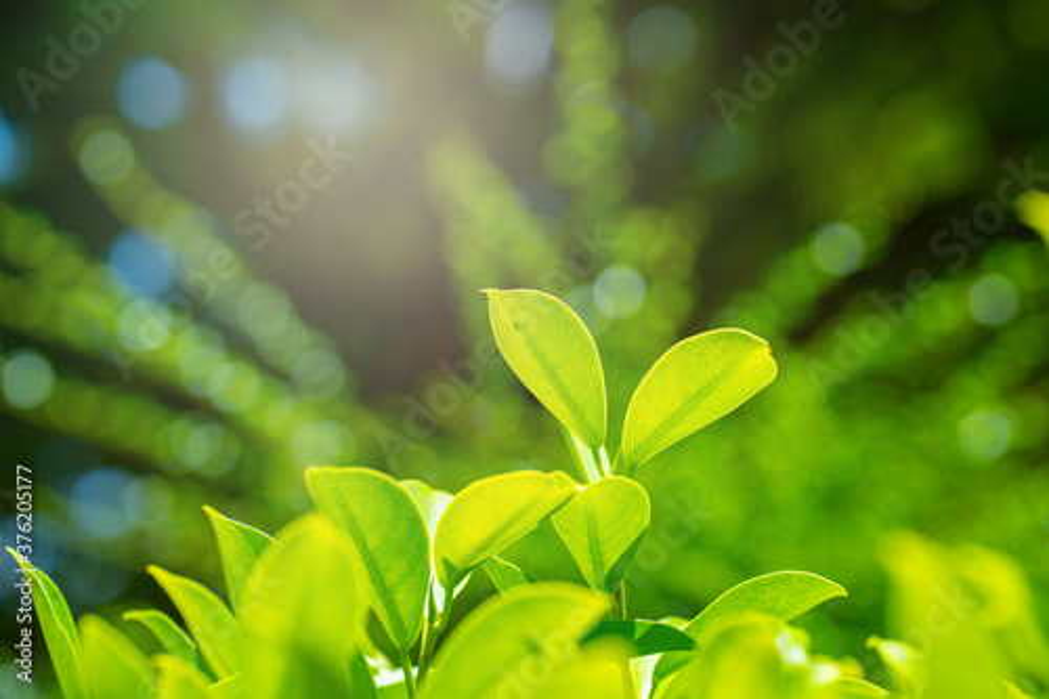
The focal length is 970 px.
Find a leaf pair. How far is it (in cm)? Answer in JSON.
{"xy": [657, 395], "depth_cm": 24.3}
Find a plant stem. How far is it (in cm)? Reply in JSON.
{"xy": [435, 634], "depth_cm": 23.0}
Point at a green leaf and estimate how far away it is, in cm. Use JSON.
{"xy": [754, 601], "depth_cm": 24.4}
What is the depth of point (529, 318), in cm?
24.3
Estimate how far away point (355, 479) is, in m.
0.203
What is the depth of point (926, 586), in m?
0.168
